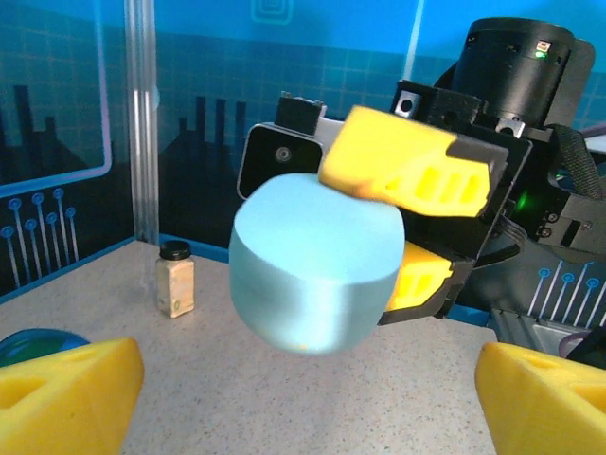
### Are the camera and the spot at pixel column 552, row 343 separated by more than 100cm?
No.

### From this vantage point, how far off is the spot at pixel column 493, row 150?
12.2cm.

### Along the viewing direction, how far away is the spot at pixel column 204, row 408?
39.6cm.

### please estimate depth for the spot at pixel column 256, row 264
7.4cm.

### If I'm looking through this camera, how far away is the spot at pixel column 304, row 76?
64.3cm.

